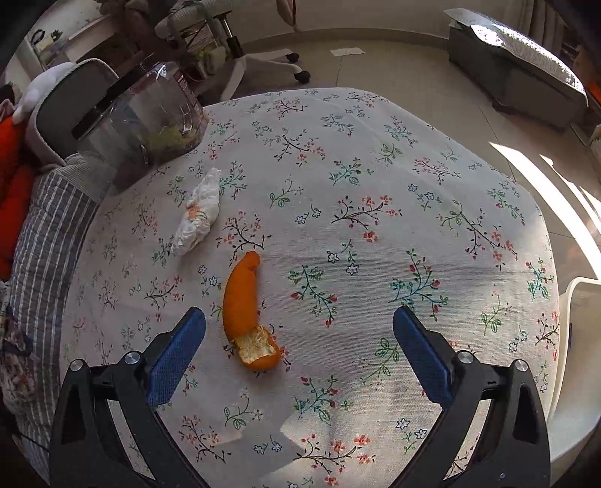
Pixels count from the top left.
the spot at (141, 115) distance to camera (metres) = 0.23
closer: the spot at (214, 73) or the spot at (298, 442) = spot at (298, 442)
nearer the camera, the spot at (434, 283) or the spot at (286, 208) = spot at (434, 283)
estimated depth of the spot at (319, 160) (metres) = 0.23
